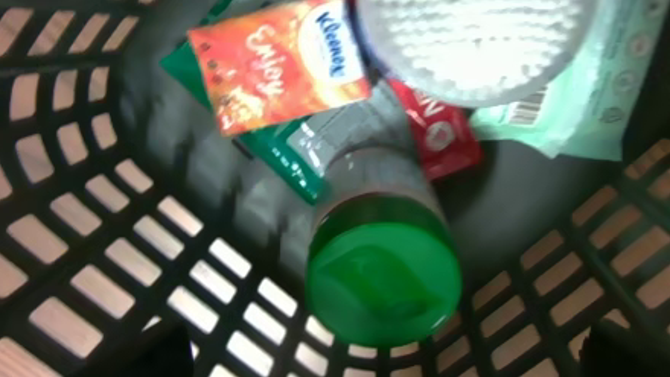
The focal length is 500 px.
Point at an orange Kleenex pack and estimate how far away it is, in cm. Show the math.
Location: (279, 55)
Edges: (204, 86), (354, 41)
Size in pixels = √((354 - 204)² + (86 - 41)²) = 157 px
Real size ≈ 7.3 cm
Depth = focal length · real size / size in pixels = 500 · 7.3 / 157 = 23.2 cm
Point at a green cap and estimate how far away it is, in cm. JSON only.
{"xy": [381, 278], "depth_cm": 20.7}
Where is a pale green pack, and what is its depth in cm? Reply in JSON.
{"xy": [591, 79], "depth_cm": 23.9}
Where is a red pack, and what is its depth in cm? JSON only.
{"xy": [439, 131], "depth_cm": 25.2}
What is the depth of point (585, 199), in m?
0.270
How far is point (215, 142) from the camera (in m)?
0.281
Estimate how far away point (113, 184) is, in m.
0.249
